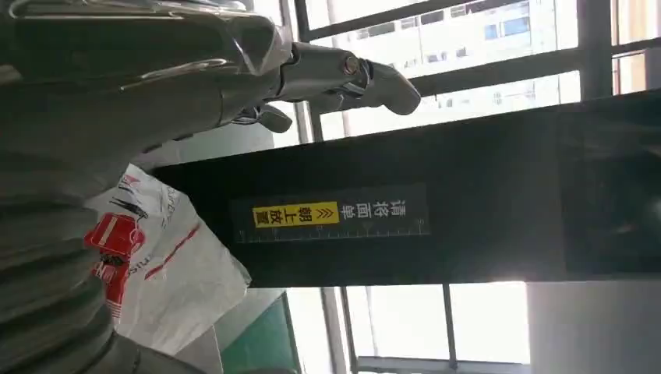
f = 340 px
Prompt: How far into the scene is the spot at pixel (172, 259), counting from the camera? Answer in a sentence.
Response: Seen from the camera, the spot at pixel (172, 259) lies at a depth of 236 mm.

